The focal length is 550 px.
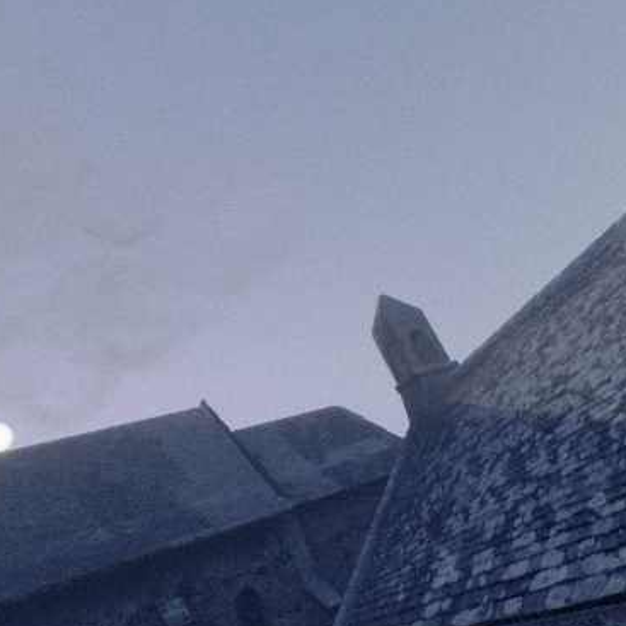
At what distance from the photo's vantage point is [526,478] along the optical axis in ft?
33.3

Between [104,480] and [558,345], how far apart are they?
14.6 m

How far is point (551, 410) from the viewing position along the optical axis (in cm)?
1082

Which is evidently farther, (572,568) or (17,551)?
(17,551)

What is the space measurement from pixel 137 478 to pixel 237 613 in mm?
5892

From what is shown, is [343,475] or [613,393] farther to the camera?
[343,475]

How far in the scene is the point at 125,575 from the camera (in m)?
14.2

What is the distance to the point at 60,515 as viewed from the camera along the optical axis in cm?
1589

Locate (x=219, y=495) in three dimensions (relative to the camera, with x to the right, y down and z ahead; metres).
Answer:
(-3.17, 6.20, 17.34)

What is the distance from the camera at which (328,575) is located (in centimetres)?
1655

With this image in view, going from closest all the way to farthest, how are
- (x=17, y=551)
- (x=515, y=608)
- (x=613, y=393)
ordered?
(x=515, y=608) → (x=613, y=393) → (x=17, y=551)

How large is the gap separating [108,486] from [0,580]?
460 cm

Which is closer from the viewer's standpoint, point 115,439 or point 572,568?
point 572,568

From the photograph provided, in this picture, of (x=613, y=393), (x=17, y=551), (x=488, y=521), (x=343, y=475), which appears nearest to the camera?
(x=613, y=393)

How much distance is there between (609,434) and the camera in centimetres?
874

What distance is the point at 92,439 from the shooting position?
20.1 m

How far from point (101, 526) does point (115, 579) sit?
2.01 metres

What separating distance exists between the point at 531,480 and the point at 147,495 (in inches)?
485

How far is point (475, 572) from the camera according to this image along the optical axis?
9766 millimetres

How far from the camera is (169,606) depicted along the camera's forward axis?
13.7m

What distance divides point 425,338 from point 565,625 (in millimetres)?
12669

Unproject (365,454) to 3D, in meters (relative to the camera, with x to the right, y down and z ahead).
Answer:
(2.01, 5.65, 20.75)

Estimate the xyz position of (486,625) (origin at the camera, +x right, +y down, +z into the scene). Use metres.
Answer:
(2.92, 5.27, 8.60)
